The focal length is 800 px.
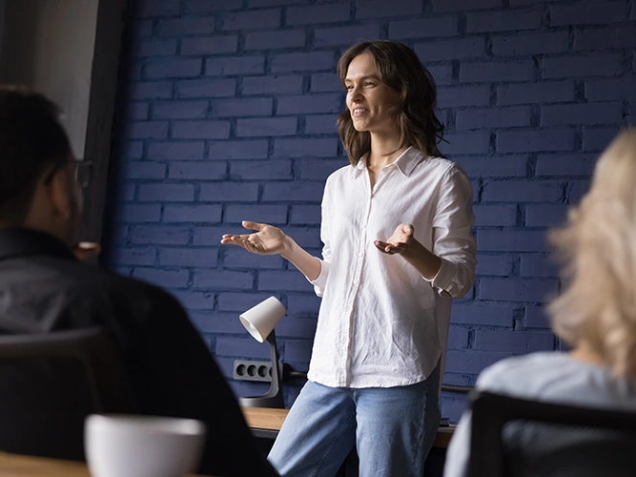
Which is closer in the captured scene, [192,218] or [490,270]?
[490,270]

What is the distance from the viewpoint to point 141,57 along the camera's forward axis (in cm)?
327

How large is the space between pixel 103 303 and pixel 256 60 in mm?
2306

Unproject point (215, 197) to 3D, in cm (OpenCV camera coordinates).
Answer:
(-40, -16, 308)

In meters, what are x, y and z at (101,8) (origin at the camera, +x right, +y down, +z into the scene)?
(-0.87, -0.92, 3.19)

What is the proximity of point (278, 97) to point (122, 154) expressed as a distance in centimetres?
71

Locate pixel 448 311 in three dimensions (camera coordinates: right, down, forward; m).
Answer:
(0.34, 0.19, 2.06)

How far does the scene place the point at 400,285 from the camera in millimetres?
1976

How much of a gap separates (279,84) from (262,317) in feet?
3.08

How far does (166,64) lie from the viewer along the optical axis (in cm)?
323

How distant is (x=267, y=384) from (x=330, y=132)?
3.10 feet

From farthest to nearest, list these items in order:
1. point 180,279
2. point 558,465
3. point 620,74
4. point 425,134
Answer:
1. point 180,279
2. point 620,74
3. point 425,134
4. point 558,465

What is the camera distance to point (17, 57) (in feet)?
10.5

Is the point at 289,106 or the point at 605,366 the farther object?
the point at 289,106

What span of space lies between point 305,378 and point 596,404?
2133 millimetres

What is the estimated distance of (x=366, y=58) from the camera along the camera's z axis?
218 cm

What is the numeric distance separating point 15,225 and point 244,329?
1953 mm

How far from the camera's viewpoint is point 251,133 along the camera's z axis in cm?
305

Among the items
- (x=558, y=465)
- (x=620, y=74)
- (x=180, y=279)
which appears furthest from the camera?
(x=180, y=279)

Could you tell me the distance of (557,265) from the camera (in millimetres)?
2581

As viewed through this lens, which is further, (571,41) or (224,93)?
(224,93)

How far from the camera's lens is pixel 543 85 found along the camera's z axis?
2.65 m

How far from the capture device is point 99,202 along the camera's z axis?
3.19 m
